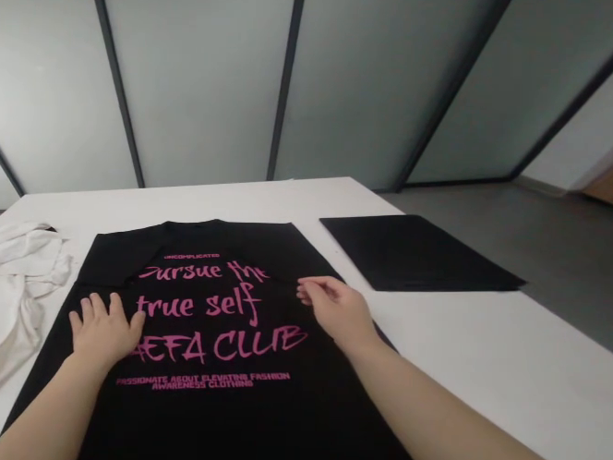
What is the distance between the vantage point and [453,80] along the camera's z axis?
2.41 m

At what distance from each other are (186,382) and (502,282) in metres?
0.64

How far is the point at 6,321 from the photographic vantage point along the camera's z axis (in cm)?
33.2

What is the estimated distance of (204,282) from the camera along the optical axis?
56.1 cm

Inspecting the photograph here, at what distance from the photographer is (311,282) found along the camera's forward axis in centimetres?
52.9

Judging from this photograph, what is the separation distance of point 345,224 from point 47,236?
0.79 meters

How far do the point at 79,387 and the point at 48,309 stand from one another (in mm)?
239

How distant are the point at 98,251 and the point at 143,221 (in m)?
0.19

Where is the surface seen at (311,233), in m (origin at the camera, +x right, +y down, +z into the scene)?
(0.009, 0.011, 0.805)

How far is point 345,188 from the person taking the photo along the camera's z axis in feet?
3.71

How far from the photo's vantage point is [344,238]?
81.0 cm

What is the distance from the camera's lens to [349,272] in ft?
2.25

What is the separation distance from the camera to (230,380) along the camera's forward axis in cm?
40.1

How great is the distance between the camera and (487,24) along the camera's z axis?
2128mm

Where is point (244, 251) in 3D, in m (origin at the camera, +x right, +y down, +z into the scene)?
(-0.135, 0.067, 0.686)

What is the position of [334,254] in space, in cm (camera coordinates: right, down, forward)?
(5.4, 7.3, 73.8)
